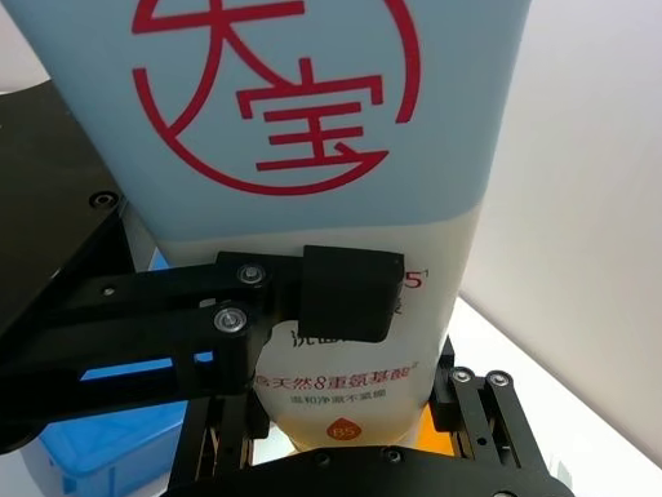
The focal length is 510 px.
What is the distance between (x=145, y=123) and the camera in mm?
76

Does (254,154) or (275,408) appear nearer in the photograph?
(254,154)

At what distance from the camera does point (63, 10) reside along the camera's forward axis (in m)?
0.062

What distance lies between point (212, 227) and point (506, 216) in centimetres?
46.2

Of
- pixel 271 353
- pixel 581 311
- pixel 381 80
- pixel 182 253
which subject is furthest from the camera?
pixel 581 311

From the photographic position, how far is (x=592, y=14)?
15.88 inches

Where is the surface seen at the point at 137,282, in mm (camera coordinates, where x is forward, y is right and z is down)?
(88, -34, 6)

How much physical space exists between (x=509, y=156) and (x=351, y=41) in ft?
1.498

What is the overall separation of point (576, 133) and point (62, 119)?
43.2cm

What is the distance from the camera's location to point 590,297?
468mm

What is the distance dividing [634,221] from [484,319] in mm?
174

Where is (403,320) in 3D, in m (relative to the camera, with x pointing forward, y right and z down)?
(0.113, 0.016, 0.016)

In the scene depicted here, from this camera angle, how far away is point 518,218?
1.641 feet

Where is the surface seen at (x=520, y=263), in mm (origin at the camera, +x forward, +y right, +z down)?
(511, 191, 16)

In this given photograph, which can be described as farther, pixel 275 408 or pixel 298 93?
pixel 275 408

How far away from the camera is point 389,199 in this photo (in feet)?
0.294

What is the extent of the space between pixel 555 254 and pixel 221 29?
0.475m

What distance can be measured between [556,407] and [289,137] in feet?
1.524

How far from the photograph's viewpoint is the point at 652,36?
379 mm

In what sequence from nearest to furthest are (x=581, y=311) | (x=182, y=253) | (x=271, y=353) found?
(x=182, y=253) < (x=271, y=353) < (x=581, y=311)

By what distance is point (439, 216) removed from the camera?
9.4 cm

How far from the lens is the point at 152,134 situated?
3.06 inches
